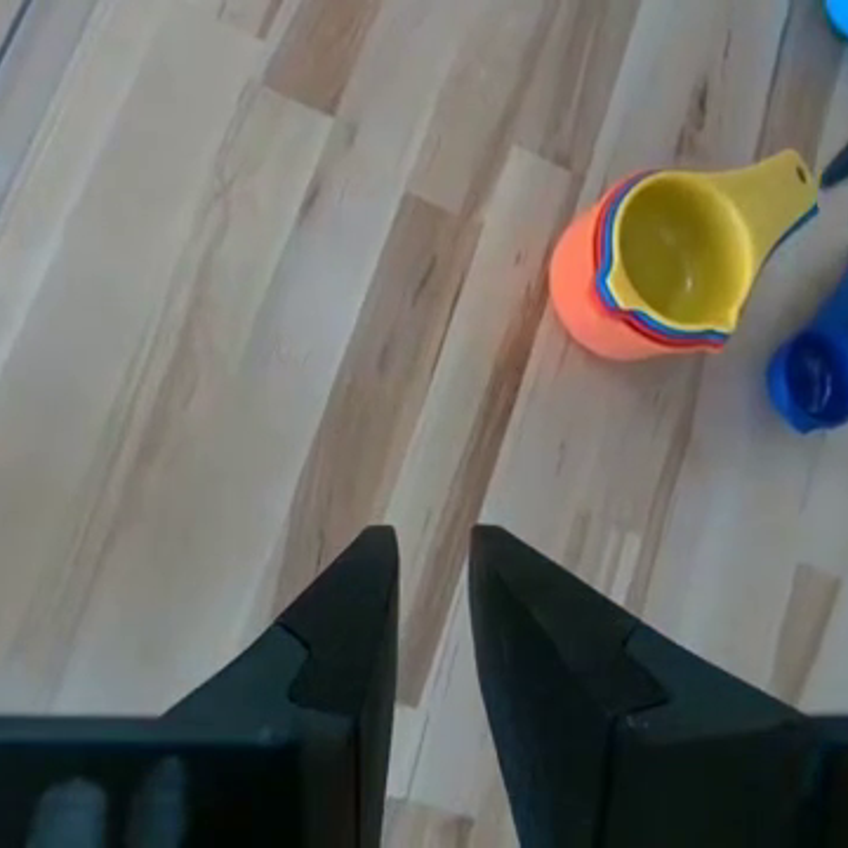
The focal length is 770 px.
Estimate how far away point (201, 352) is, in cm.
34.3
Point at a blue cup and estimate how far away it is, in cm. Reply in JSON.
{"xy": [823, 361], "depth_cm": 41.4}
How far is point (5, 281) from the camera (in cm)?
32.5
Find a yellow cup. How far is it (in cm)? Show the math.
Pixel: (660, 255)
Edges: (552, 281), (775, 246)
Size in the image = sqrt((775 - 552)^2 + (281 - 246)^2) = 226 px
True size ≈ 10.1 cm
Depth = focal length * true size / size in the image = 770 * 10.1 / 226 = 34.4 cm
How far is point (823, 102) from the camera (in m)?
0.446
